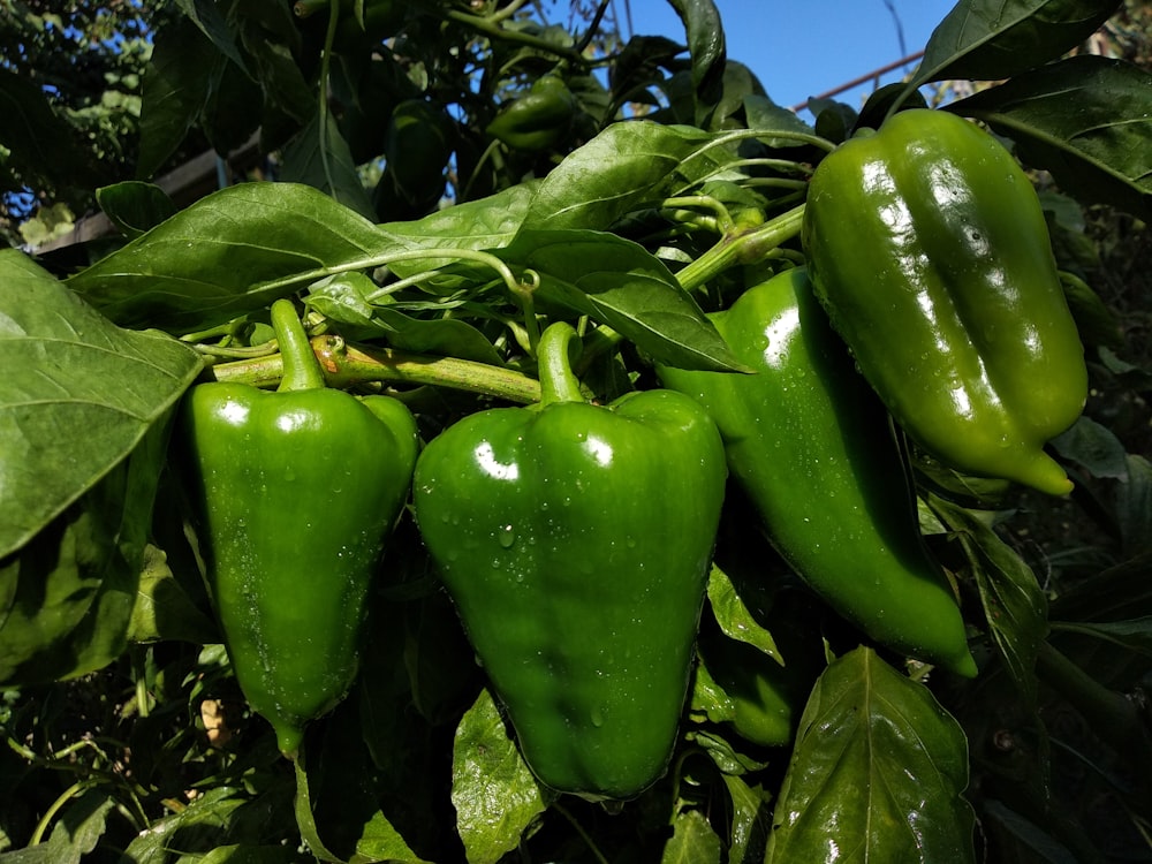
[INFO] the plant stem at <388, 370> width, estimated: 0.9 cm
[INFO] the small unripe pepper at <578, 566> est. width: 7.1 cm
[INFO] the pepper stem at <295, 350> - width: 0.9 cm
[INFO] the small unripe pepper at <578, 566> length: 12.7 cm
